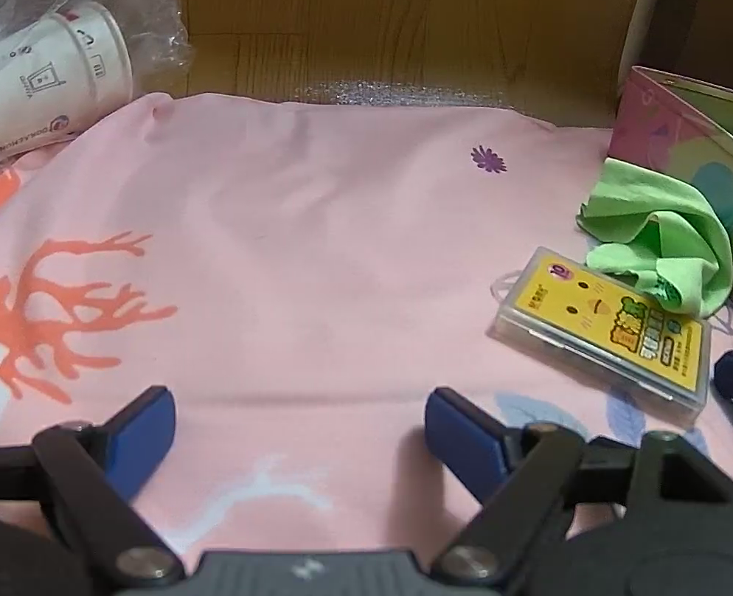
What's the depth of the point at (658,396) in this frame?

7.3 inches

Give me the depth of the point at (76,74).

10.6 inches

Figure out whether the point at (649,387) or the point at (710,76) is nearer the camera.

the point at (649,387)

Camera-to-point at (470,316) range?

8.3 inches

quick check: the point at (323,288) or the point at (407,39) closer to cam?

the point at (323,288)

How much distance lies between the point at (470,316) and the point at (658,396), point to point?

3.2 inches

